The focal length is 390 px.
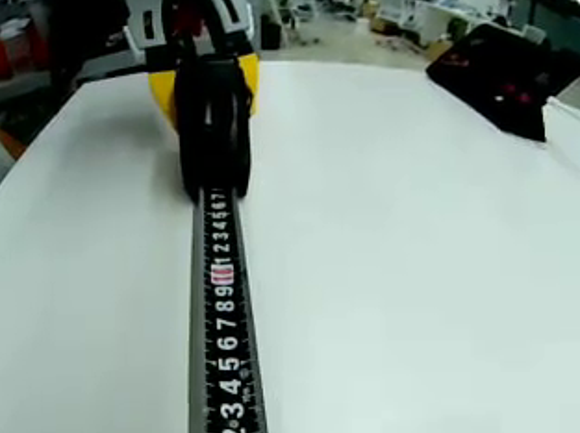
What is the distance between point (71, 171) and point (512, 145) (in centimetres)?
43.1

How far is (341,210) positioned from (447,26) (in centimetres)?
400.8

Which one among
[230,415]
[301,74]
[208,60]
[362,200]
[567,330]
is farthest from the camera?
[301,74]

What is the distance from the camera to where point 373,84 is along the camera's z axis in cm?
47.1

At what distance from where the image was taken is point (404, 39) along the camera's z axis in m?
3.903

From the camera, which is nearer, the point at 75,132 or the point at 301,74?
the point at 75,132

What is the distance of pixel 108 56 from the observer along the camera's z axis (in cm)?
90.4

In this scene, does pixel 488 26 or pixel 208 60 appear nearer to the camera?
pixel 208 60

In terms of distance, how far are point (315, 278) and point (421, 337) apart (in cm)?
6.1

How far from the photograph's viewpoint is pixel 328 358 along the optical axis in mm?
161

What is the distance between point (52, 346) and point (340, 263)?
0.496 feet

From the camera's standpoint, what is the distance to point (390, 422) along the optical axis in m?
0.138

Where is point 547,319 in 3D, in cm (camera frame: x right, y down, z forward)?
(15.3, 5.2, 18.9)

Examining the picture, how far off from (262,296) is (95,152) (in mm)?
205

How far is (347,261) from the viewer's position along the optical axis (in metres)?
0.210

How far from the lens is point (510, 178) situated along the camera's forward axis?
316 mm

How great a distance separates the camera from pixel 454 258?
0.222 meters

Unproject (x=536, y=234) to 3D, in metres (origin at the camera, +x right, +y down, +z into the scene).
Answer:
(0.186, 0.005, 0.254)

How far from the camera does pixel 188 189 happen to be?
24.8 cm

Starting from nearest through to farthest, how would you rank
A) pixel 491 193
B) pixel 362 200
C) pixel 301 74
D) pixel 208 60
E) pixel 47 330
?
1. pixel 47 330
2. pixel 208 60
3. pixel 362 200
4. pixel 491 193
5. pixel 301 74

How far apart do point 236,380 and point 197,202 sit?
0.424 feet

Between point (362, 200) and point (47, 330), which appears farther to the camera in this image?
point (362, 200)

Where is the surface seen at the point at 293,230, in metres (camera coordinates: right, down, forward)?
(0.002, 0.008, 0.227)
